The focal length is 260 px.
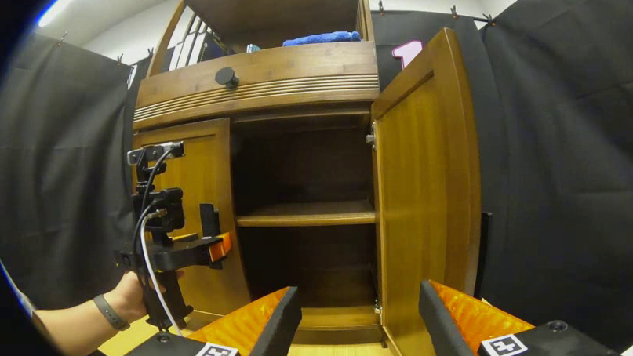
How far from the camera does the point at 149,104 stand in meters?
0.462

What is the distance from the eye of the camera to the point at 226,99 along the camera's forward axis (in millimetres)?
451

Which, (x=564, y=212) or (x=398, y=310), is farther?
(x=564, y=212)

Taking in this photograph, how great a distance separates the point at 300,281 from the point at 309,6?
1.023 meters

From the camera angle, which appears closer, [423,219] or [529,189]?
[423,219]

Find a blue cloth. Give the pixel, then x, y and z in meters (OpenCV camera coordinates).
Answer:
(322,38), at (0.003, -0.346, 0.474)

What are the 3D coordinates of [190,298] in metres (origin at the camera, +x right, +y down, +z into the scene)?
(-0.313, 0.320, 0.484)

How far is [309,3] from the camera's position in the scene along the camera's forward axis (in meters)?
0.645

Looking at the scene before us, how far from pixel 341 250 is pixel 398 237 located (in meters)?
0.497

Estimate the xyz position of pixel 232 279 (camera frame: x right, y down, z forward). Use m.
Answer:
(-0.184, 0.239, 0.472)

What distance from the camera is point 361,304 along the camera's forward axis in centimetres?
55.8

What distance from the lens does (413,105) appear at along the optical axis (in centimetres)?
23.8

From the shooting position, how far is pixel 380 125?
1.328ft

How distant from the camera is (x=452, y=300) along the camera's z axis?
10.2 cm

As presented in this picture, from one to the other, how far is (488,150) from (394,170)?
2.698 ft

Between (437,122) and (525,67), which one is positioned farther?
(525,67)

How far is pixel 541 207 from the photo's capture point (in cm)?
68.6

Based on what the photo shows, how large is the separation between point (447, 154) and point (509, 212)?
3.293 feet
